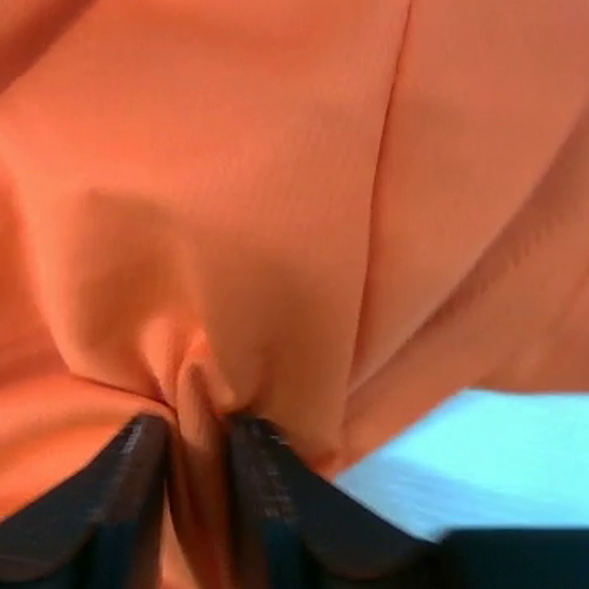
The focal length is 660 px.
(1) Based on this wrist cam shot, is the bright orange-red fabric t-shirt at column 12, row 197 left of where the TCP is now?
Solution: yes
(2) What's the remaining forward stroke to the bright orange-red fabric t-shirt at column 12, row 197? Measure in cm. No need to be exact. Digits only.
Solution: 3
